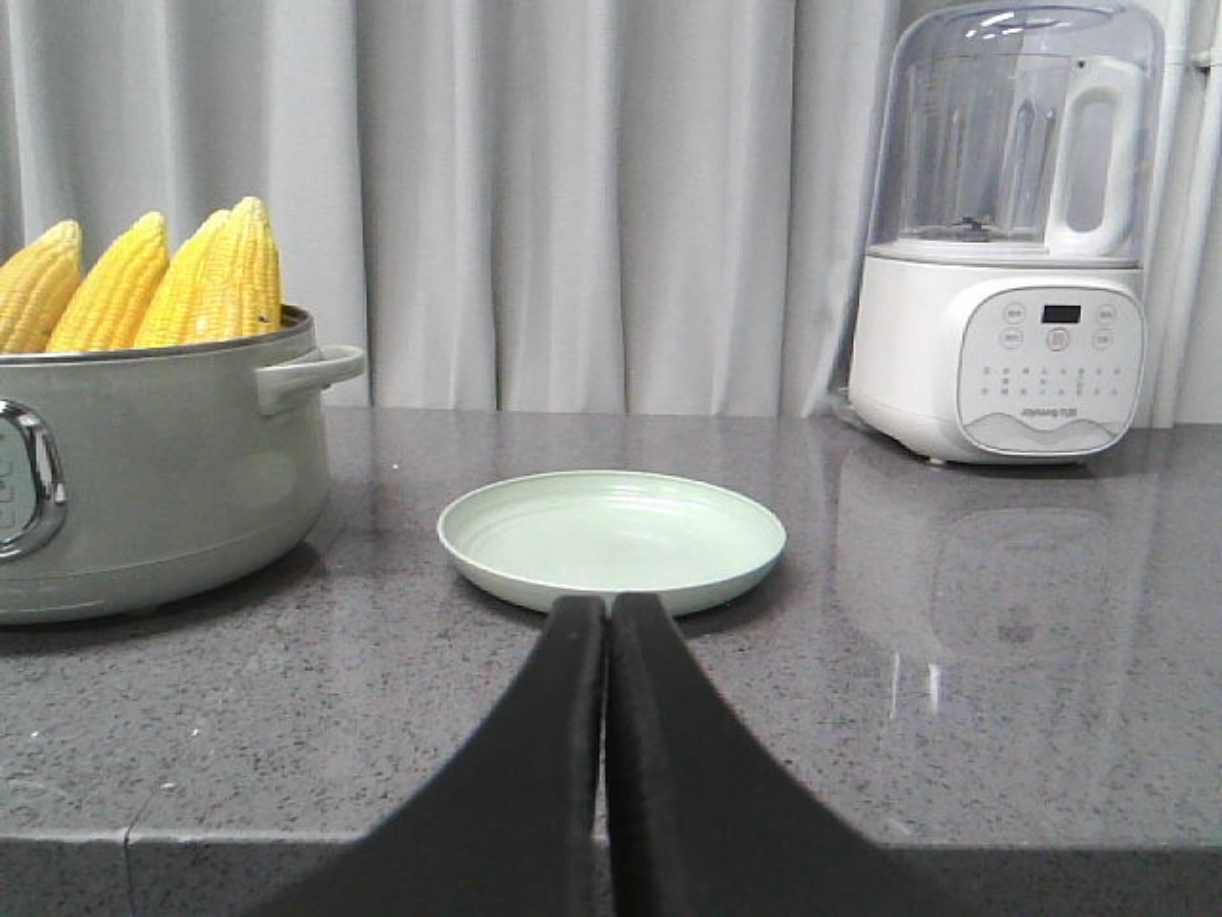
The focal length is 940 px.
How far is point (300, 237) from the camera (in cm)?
89.5
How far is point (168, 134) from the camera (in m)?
0.855
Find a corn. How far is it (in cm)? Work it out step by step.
Location: (142, 279)
Edge pixels: (89, 273), (147, 306)
Span in the image = sqrt((147 - 89)^2 + (306 - 273)^2) = 67 px
Actual span: about 4.0 cm
Depth = focal length * actual span / span in the image = 940 * 4.0 / 67 = 56.1 cm
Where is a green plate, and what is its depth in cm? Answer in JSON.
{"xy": [611, 535], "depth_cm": 58.3}
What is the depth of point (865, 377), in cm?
85.1
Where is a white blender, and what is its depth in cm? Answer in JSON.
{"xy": [1005, 239], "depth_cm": 79.7}
